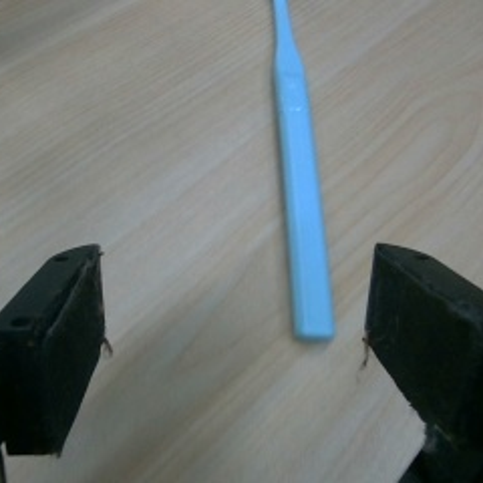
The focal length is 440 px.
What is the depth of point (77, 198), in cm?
14.5
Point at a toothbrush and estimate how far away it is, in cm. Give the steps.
Pixel: (300, 182)
Edges: (280, 172), (316, 169)
Apparent span = sqrt((316 - 280)**2 + (172 - 169)**2) = 36 px
True span ~ 1.3 cm
Distance from the camera = focal length * true span / apparent span = 440 * 1.3 / 36 = 15.9 cm
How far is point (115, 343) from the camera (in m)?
0.128
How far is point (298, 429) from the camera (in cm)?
12.5
